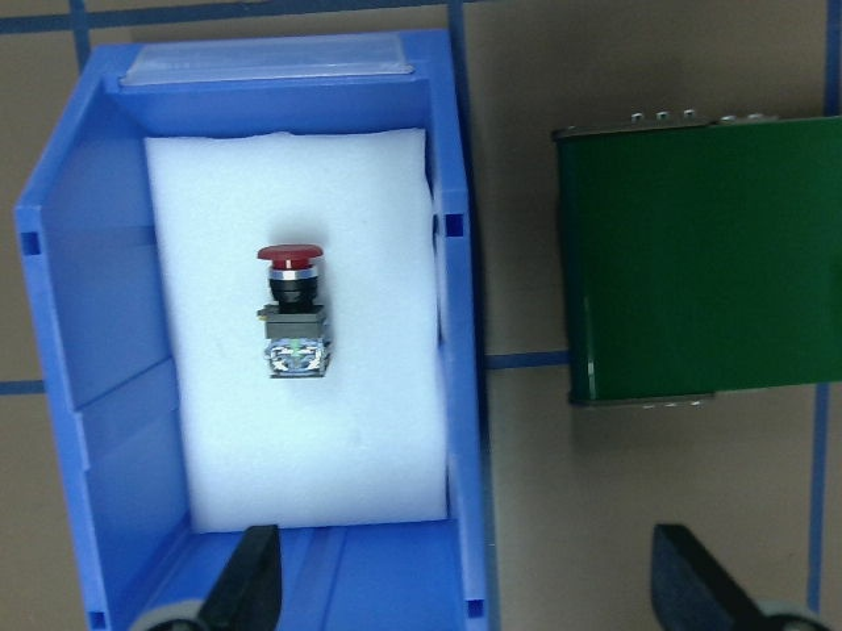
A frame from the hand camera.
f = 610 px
What distance is the red-capped button at (287, 257) from the robot's fingertips (mm)? Digits only. -> 240
